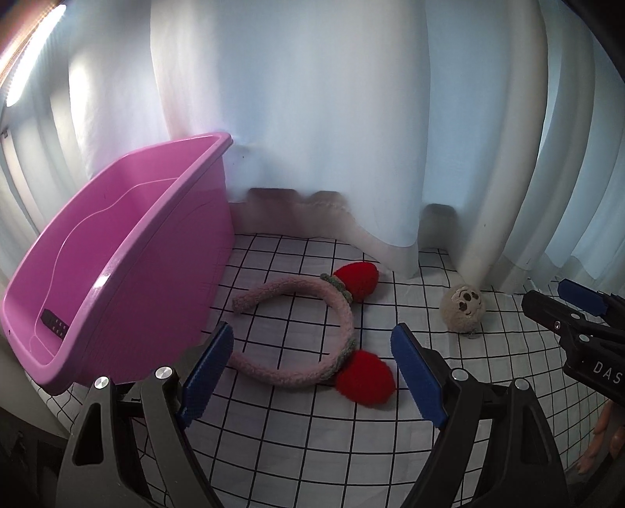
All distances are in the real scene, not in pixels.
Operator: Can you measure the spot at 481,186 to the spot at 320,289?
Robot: approx. 26.6 centimeters
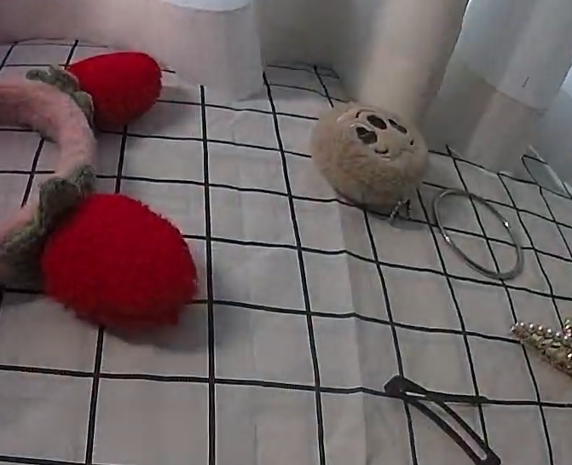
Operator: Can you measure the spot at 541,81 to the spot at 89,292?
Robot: approx. 32.7 centimeters
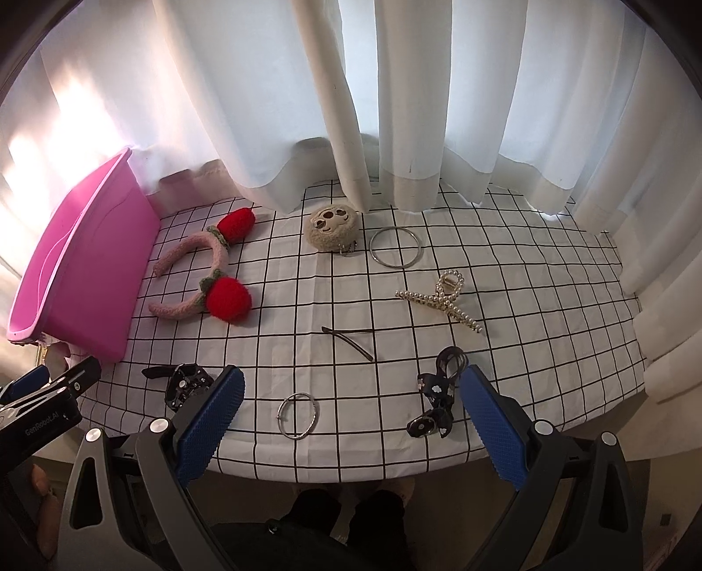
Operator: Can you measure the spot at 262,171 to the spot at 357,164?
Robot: approx. 13.8 centimeters
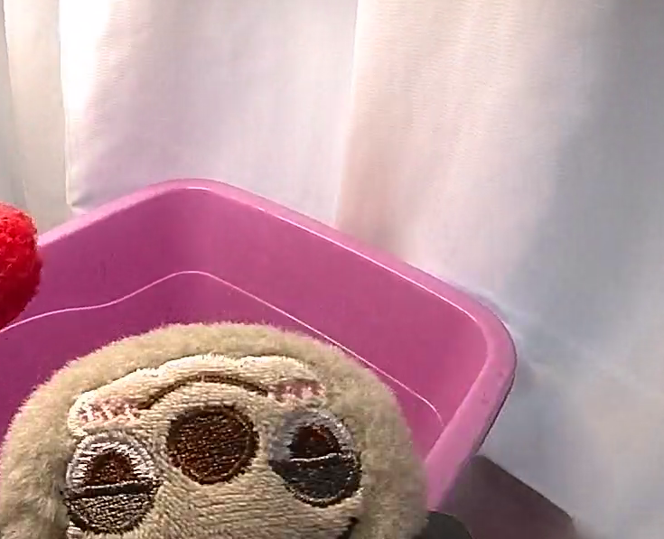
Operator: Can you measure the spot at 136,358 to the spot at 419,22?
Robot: approx. 19.6 centimeters
